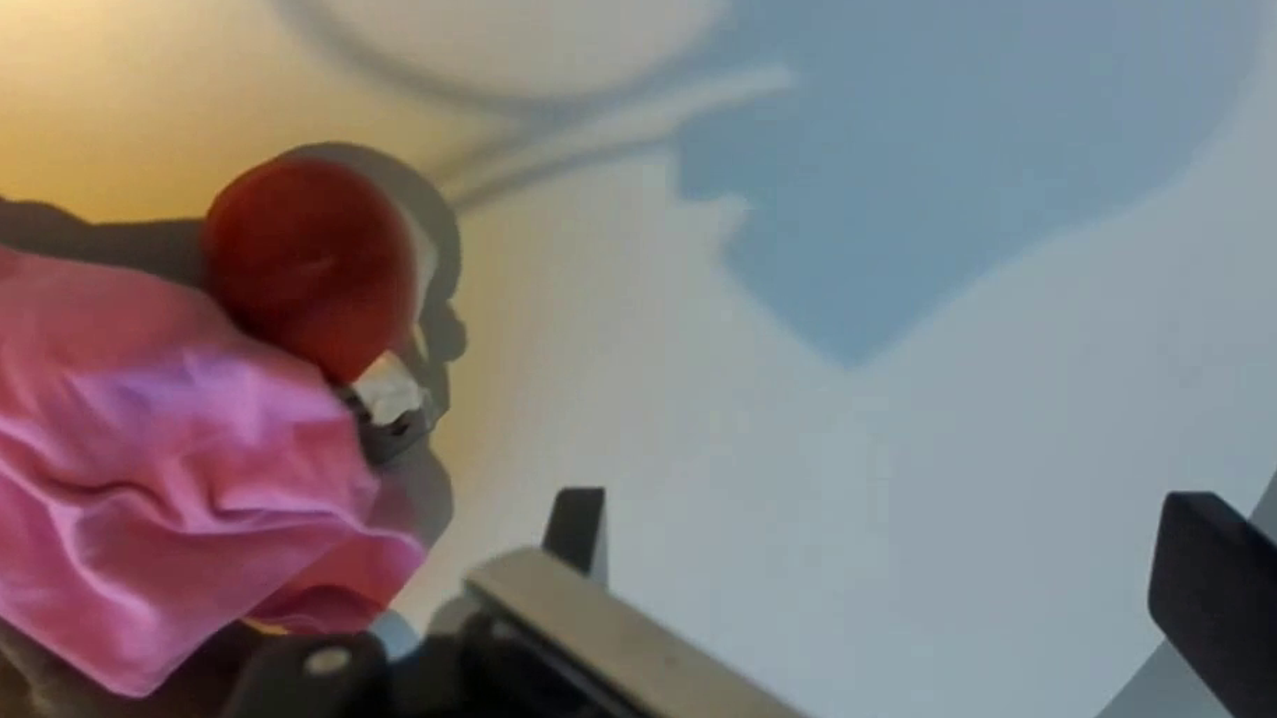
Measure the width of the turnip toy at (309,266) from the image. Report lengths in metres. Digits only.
0.078
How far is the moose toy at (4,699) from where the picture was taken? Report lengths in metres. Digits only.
0.391
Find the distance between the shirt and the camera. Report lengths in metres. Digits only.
0.346
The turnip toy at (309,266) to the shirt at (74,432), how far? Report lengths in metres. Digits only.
0.098
